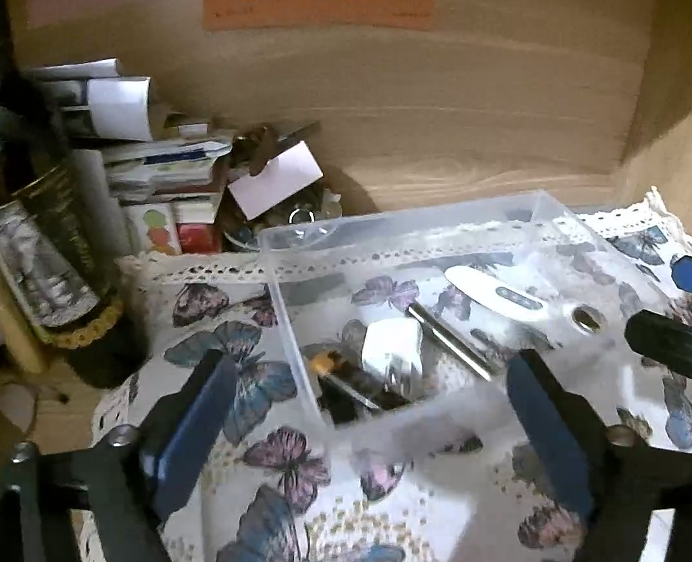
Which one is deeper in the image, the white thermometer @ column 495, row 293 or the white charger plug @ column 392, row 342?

the white thermometer

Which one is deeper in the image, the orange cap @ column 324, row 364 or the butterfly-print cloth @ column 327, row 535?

the orange cap

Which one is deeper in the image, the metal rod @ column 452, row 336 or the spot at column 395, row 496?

the metal rod @ column 452, row 336

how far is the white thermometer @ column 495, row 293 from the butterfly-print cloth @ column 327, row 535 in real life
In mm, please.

219 millimeters

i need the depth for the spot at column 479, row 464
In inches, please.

8.5 inches

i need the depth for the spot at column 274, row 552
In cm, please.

17.5 centimeters

